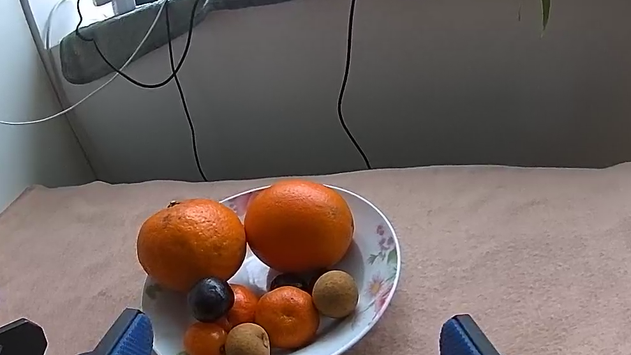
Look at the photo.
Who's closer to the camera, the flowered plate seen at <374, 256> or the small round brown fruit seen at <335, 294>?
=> The small round brown fruit
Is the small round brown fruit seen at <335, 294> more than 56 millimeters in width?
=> No
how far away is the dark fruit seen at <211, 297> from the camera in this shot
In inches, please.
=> Approximately 8.1 inches
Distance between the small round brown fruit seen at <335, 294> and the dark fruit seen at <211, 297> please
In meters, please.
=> Approximately 0.067 meters
